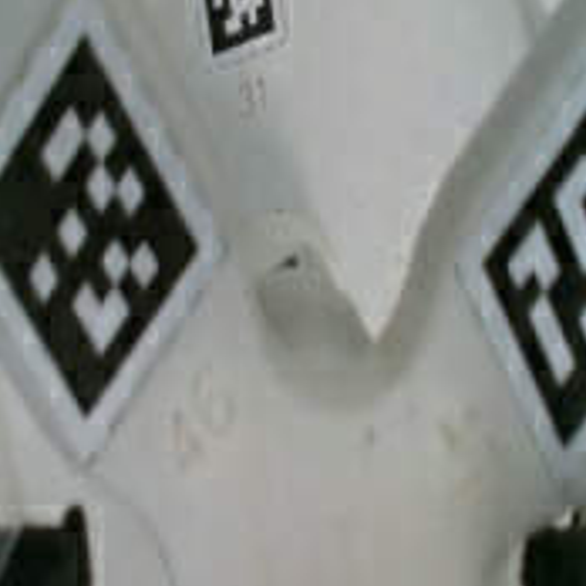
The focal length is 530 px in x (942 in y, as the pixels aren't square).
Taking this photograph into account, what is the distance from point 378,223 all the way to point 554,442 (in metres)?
0.11

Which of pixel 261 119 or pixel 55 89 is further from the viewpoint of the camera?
pixel 261 119

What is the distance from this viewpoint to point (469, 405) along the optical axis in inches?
2.83

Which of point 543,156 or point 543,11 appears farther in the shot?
point 543,11

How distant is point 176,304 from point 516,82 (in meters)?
0.05

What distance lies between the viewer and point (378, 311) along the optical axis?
0.590 ft

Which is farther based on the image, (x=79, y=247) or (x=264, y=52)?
(x=264, y=52)

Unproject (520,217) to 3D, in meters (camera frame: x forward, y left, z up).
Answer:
(0.069, -0.029, 0.005)

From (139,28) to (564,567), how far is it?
6.6cm

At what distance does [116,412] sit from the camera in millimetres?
68

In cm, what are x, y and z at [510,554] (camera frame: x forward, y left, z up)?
(7.5, -3.0, -2.0)

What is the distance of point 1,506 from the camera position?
0.17 meters

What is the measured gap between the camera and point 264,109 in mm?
169

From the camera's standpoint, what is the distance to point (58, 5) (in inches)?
2.39

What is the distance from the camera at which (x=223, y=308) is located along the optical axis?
6.7cm

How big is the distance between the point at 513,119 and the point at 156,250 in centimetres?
4.7

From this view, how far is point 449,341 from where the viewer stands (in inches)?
2.78

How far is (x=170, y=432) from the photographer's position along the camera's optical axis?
69 mm

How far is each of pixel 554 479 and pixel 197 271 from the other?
2.00 inches

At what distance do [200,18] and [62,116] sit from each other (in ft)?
0.35

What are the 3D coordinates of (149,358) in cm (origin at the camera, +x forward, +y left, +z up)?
(6.7, 1.8, -0.5)
